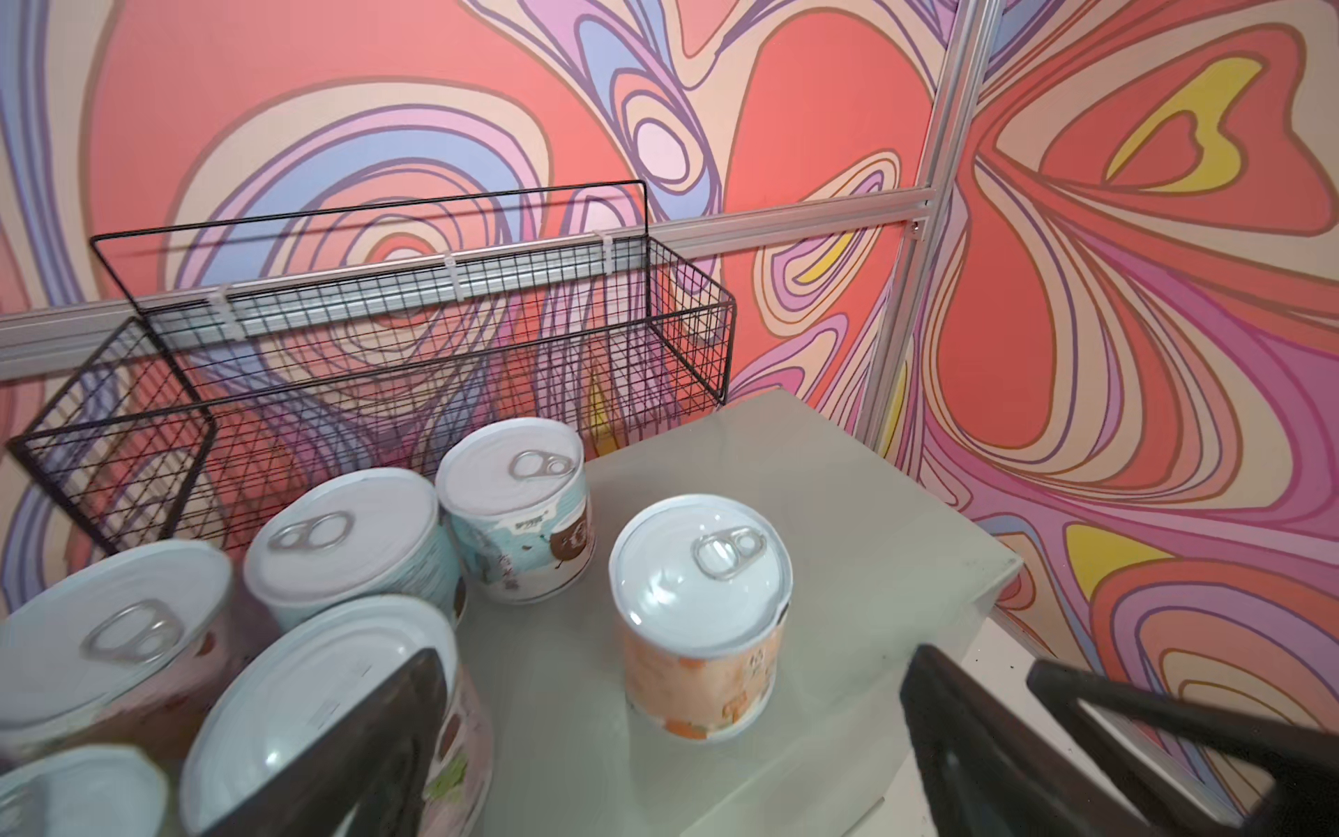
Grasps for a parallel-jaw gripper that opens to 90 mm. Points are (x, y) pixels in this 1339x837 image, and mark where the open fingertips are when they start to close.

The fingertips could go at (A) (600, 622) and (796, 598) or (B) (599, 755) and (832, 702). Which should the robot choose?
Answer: A

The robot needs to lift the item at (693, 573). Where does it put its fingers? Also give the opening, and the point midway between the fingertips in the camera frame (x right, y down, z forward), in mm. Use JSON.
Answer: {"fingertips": [[602, 607], [801, 616]], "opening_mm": 90, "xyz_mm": [12, 85, 212]}

